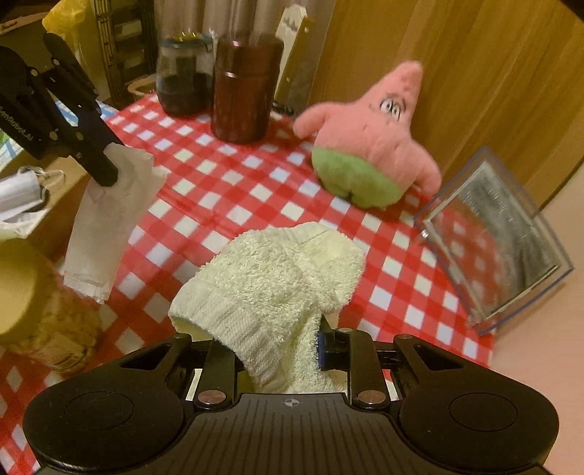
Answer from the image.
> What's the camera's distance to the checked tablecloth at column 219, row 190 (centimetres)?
about 39.5 cm
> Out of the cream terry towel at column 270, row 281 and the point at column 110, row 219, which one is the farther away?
the point at column 110, row 219
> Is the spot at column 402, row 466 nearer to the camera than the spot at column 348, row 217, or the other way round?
the spot at column 402, row 466
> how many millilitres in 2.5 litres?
2500 millilitres
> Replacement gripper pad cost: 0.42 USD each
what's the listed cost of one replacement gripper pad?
One replacement gripper pad costs 0.42 USD.
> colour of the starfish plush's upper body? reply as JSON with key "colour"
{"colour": "pink"}
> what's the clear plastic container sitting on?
The clear plastic container is on the checked tablecloth.
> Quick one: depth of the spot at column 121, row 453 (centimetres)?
about 3.3 cm
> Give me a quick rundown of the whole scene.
A table with a red and white checked cloth holds a bunched pale cloth, a pink starfish plush, a clear plastic container and some dark jars. A black gripper is at the bottom edge, and another black robot arm at the left is holding a white piece of material. A shiny gold-coloured rounded object sits at the lower left.
